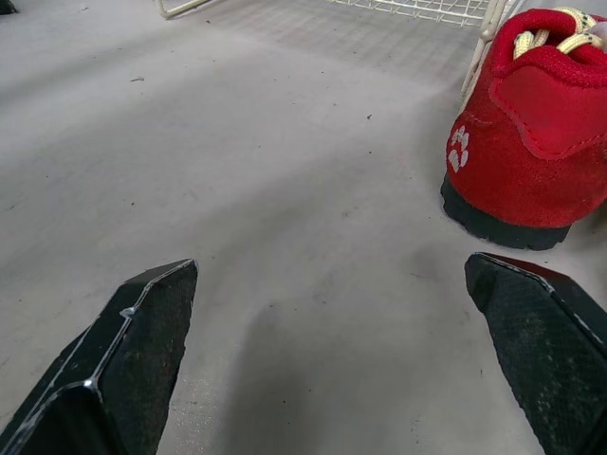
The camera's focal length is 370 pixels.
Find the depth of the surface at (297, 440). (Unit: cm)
9.6 cm
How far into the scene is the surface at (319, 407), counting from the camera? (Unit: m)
0.102 m
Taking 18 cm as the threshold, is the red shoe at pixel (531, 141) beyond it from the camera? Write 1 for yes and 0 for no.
0
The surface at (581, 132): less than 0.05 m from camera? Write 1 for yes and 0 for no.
0
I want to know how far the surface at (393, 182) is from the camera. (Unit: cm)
16.0 cm
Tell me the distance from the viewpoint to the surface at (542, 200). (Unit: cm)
12.3 cm
